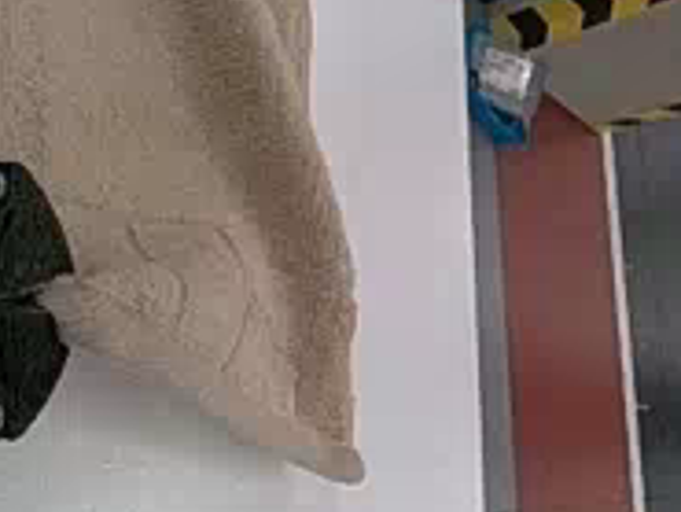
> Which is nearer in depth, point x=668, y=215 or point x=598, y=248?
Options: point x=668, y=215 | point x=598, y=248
point x=598, y=248
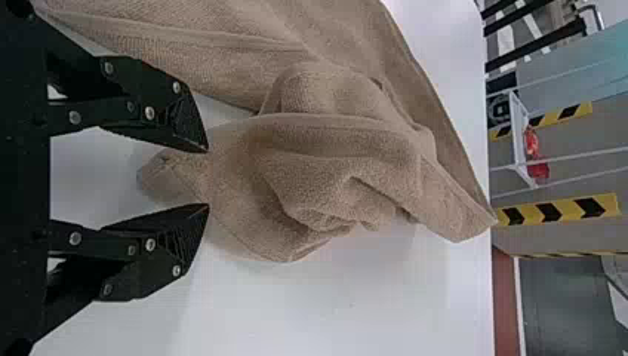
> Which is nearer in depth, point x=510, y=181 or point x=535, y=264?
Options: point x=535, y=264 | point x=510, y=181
point x=510, y=181
